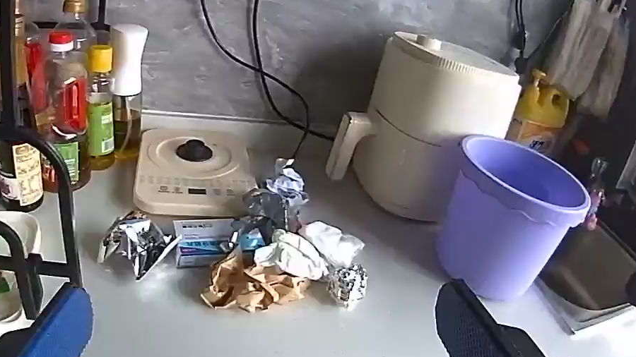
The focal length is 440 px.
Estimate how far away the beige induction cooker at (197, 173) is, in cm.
63.6
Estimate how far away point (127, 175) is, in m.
0.633
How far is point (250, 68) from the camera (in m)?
0.719
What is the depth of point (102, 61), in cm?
56.1
